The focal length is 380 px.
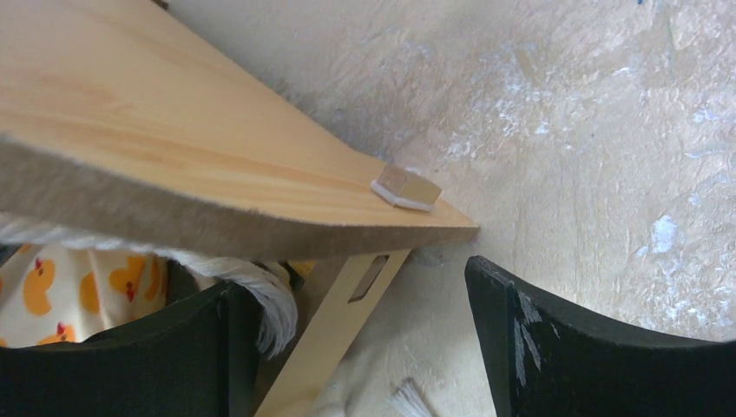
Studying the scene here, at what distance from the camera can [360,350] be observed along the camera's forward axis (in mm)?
223

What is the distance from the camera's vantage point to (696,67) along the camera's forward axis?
159 millimetres

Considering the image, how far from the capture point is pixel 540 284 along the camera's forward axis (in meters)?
0.182

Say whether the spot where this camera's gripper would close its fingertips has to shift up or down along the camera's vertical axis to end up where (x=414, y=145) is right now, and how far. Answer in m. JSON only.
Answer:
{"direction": "up", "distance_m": 0.065}

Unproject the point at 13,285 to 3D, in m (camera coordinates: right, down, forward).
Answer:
(-0.110, 0.022, 0.113)

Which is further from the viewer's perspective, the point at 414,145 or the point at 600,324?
the point at 414,145

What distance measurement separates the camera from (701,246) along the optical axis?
15.5 cm

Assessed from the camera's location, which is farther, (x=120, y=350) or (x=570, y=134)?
(x=570, y=134)

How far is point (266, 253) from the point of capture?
6.8 centimetres

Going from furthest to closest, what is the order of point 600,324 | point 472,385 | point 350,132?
point 350,132 > point 472,385 > point 600,324

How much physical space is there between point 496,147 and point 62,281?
0.606 ft

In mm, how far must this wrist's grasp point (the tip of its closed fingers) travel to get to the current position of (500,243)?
79

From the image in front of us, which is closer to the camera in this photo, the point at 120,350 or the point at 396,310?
the point at 120,350

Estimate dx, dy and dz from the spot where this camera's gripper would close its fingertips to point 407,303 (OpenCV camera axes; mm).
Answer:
(20, 24, 64)

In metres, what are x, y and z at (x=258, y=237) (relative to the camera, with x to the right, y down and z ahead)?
(-0.020, 0.004, 0.064)

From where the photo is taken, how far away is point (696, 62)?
0.159 meters

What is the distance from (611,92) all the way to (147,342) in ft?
0.656

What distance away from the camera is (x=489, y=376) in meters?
0.121

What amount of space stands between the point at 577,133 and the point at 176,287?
193 mm

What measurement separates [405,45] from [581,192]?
0.127 meters

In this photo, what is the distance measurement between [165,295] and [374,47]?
17.8 cm

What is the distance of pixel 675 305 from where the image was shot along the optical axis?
0.158 meters

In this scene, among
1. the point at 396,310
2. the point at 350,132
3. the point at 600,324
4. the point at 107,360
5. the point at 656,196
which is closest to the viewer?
the point at 107,360

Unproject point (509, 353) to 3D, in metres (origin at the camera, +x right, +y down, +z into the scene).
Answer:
(0.037, 0.038, 0.103)

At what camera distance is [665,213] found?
16.1 centimetres

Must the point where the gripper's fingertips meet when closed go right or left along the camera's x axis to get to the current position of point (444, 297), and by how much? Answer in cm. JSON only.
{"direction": "right", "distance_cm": 3.9}

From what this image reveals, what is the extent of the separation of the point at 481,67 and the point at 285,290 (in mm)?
157
